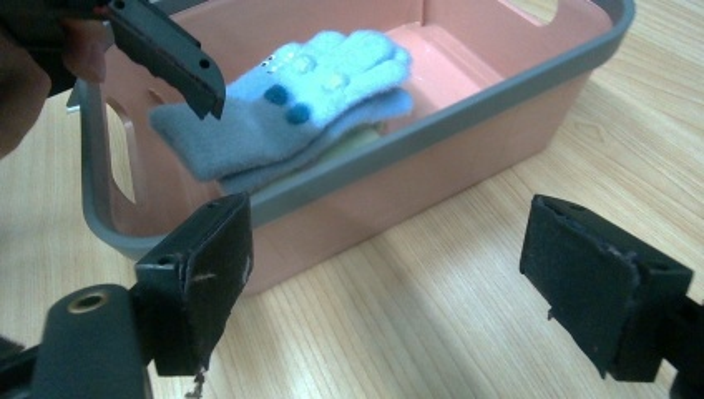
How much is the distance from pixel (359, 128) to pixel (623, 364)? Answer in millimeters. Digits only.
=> 158
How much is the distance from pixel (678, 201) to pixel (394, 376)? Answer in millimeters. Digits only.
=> 189
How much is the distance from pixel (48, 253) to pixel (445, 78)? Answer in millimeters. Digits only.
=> 313
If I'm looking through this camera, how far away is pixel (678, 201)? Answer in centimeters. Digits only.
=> 20.5
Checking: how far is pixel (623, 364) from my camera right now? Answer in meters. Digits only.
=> 0.065
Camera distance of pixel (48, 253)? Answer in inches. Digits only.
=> 9.6
